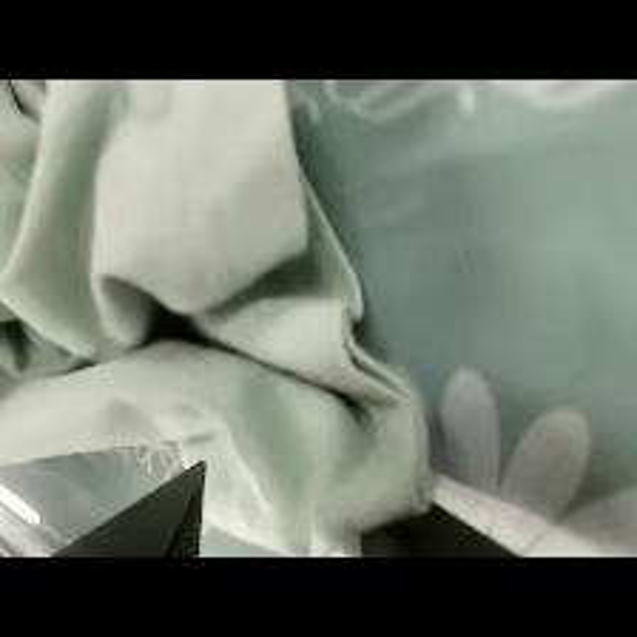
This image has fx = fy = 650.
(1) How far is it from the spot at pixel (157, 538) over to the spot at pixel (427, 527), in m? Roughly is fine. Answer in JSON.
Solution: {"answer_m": 0.06}
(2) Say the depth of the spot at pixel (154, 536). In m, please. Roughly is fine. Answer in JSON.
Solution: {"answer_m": 0.14}
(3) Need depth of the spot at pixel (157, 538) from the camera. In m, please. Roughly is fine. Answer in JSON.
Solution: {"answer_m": 0.14}
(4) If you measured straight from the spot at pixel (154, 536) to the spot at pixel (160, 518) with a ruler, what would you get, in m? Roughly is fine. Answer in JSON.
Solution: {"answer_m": 0.01}
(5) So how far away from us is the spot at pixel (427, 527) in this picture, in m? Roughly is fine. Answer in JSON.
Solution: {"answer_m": 0.15}
